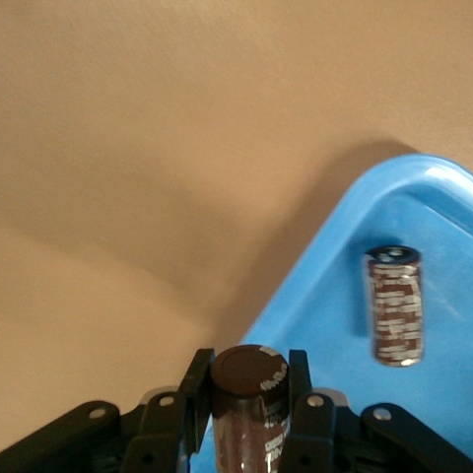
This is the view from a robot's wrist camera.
If a cursor that belongs on the brown capacitor seen at (x=249, y=373) sat on the electrolytic capacitor seen at (x=392, y=268) instead, which way would it be off, left or right? Return JSON.
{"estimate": "right"}
If the brown capacitor seen at (x=249, y=373) were shoved sideways into the electrolytic capacitor seen at (x=392, y=268), which side of the brown capacitor seen at (x=249, y=373) would take the hit, right or left, as the camera sees it? Return JSON.
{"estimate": "right"}
Trimming the picture strip by strip from its top, does the brown capacitor seen at (x=249, y=373) survive longer than the electrolytic capacitor seen at (x=392, y=268)? Return JSON.
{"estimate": "yes"}
